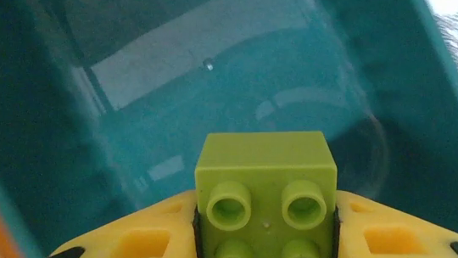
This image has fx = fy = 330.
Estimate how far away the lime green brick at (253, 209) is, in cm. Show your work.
Real size ≈ 3.1 cm
Opposite edges: (198, 210), (334, 208)
Size in pixels = sqrt((334 - 198)^2 + (210 - 208)^2) = 136 px
Depth = focal length * real size / size in pixels = 330 * 3.1 / 136 = 7.5 cm
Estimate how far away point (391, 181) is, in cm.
17.5
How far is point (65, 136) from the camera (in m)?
0.15
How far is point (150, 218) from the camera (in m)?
0.07
